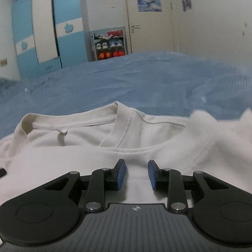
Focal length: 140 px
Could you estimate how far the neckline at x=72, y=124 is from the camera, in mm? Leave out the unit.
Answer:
157
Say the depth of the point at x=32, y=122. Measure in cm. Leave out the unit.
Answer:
16.1
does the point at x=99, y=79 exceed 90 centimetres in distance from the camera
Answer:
no
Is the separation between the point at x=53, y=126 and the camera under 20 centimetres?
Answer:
yes
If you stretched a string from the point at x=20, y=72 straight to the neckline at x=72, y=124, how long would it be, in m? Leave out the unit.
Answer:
2.321
